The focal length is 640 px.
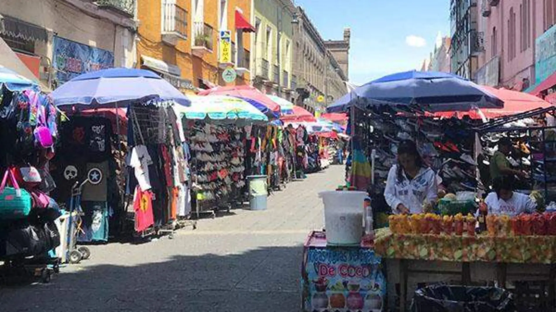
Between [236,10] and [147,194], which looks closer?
[147,194]

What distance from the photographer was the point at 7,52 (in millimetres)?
9055

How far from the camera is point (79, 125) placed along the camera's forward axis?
409 inches

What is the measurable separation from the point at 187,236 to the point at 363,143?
436cm

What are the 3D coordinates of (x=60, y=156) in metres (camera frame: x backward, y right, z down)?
(-10.45, -3.56, 0.00)

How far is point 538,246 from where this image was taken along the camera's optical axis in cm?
532

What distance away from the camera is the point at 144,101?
1058cm

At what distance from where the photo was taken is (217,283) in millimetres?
7672

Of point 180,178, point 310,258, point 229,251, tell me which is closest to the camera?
point 310,258

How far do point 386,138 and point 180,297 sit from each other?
3401 millimetres

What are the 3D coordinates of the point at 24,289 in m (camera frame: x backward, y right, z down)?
(-7.43, -2.96, 1.56)

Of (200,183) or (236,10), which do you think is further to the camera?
(236,10)

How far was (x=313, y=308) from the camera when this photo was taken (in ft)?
19.6

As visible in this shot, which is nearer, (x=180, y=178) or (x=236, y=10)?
(x=180, y=178)

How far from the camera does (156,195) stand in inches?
438

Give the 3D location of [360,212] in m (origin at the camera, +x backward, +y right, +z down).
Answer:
(-5.88, 0.76, 0.52)

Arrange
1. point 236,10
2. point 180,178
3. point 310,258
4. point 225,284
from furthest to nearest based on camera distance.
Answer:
point 236,10, point 180,178, point 225,284, point 310,258

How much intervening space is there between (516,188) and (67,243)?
6356 millimetres

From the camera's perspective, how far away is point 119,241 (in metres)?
10.9

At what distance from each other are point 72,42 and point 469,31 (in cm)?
2883

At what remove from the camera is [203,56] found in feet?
82.7

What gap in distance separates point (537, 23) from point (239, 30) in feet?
49.0

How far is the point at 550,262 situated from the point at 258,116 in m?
9.50
